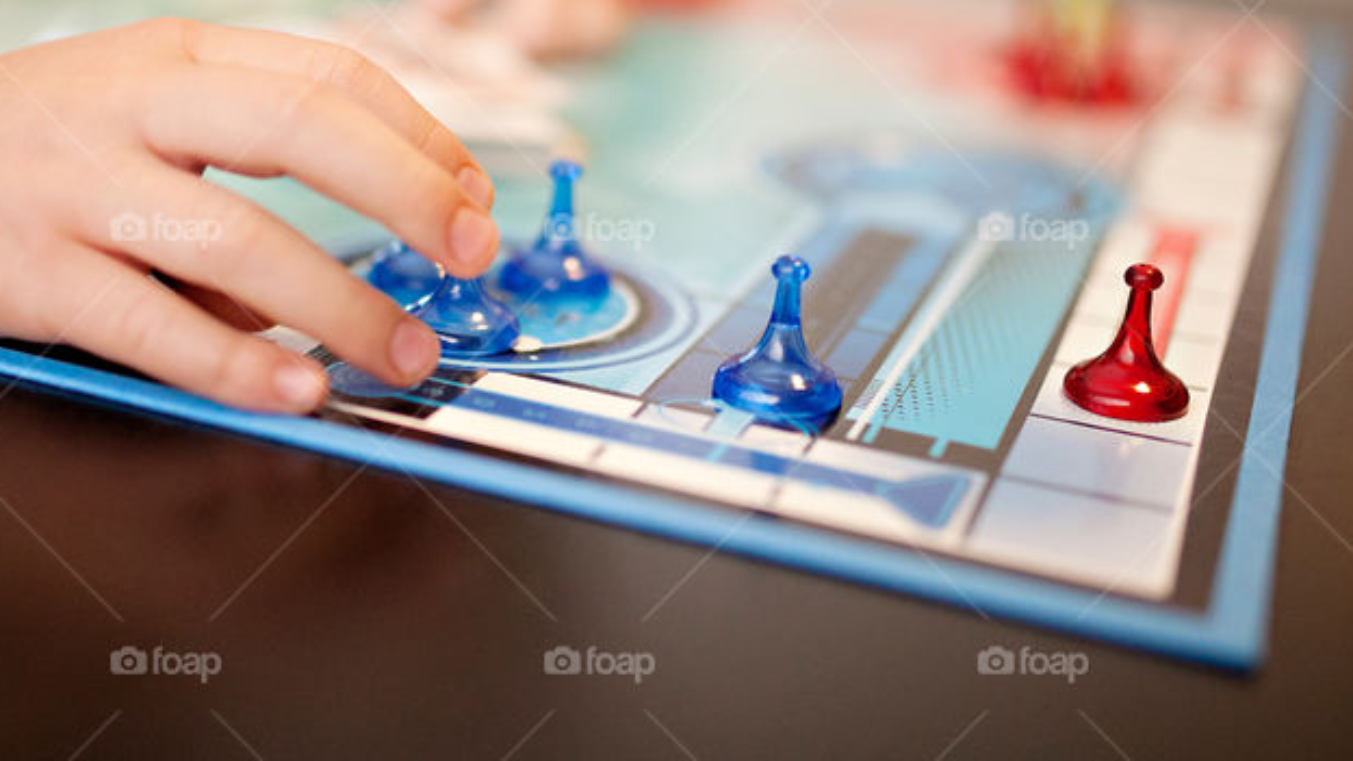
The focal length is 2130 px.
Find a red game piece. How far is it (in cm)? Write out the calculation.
Location: (1130, 365)
Endpoints: (1122, 419), (1145, 265)
Size in pixels = sqrt((1145 - 1122)^2 + (419 - 265)^2) = 156 px
True size: about 2.6 cm
Distance from the camera = focal length * true size / size in pixels = 2130 * 2.6 / 156 = 35.5 cm
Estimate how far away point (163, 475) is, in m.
0.34
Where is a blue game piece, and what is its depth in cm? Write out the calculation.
Location: (781, 365)
Endpoints: (779, 423), (785, 256)
Size in pixels = sqrt((785 - 779)^2 + (423 - 256)^2) = 167 px
True size: about 2.8 cm
Distance from the camera = focal length * true size / size in pixels = 2130 * 2.8 / 167 = 35.7 cm
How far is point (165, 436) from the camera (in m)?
0.35
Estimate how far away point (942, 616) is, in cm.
31.0
